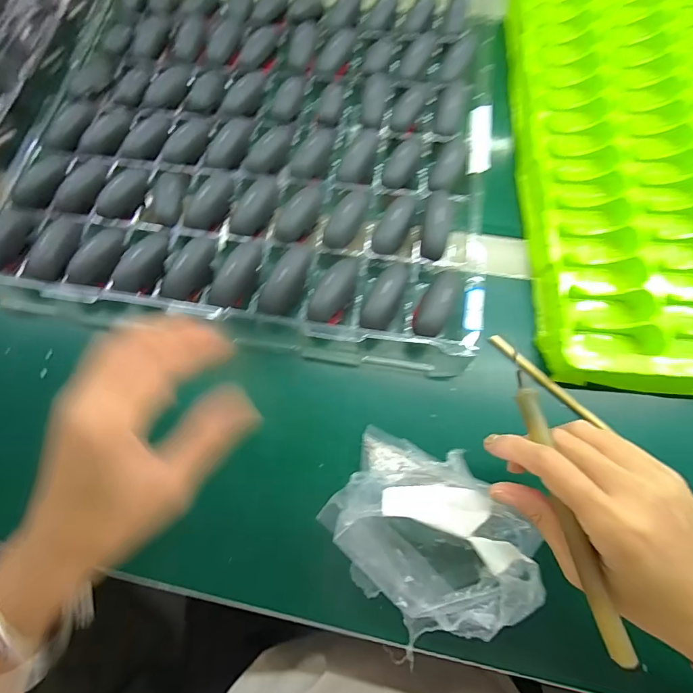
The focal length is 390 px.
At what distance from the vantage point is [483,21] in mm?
431

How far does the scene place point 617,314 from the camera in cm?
36.2

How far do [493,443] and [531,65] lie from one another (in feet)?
1.312

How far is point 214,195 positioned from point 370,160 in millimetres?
154

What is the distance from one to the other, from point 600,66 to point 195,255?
45.4cm

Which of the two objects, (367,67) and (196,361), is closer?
(196,361)

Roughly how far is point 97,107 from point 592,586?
57.8cm

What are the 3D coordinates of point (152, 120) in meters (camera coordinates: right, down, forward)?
(-0.201, -0.234, 0.381)

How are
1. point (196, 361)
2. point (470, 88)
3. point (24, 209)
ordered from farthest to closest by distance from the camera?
point (470, 88), point (24, 209), point (196, 361)

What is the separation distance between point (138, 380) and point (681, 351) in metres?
0.433

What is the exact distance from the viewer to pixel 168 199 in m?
0.342

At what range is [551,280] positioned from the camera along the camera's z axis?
0.345 metres

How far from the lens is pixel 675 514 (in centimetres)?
21.1

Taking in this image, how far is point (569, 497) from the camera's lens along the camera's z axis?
0.710 ft

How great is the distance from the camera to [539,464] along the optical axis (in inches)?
8.87

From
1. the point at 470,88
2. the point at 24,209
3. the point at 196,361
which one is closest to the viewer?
the point at 196,361

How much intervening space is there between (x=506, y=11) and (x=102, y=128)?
0.482 metres

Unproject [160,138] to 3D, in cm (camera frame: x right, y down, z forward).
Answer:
(-18.9, -21.1, 37.5)

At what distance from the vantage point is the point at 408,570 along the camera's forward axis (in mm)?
286

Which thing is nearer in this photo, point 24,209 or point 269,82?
point 24,209

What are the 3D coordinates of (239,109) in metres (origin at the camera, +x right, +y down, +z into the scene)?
(-0.111, -0.244, 0.386)

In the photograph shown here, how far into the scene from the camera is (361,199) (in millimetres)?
351
